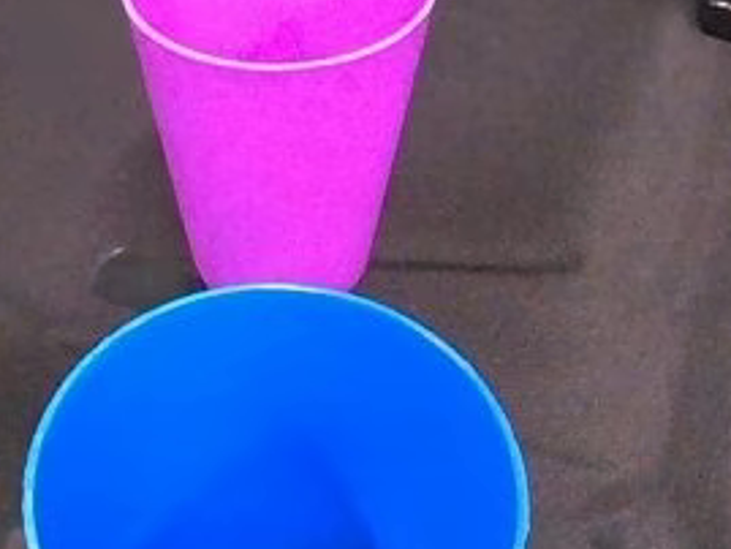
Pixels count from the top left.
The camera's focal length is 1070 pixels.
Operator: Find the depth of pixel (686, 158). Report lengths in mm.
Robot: 310 mm from the camera.
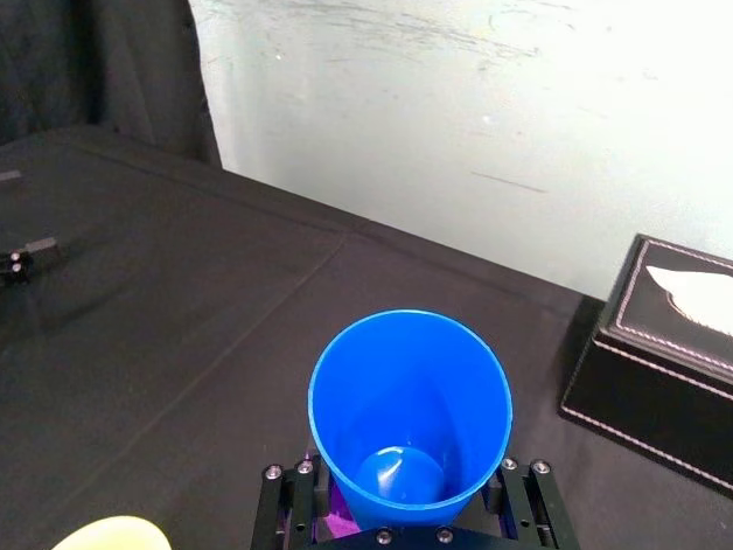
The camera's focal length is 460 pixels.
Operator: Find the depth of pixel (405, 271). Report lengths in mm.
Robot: 477 mm from the camera.
